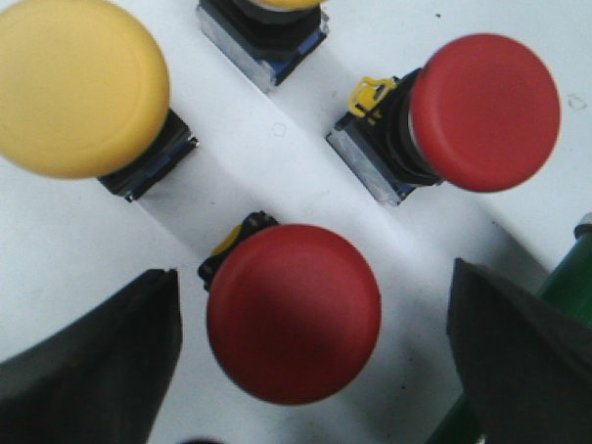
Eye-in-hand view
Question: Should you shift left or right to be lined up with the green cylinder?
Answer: right

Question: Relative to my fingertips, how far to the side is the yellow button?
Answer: left 46 mm

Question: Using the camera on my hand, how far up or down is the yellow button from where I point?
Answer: up 57 mm

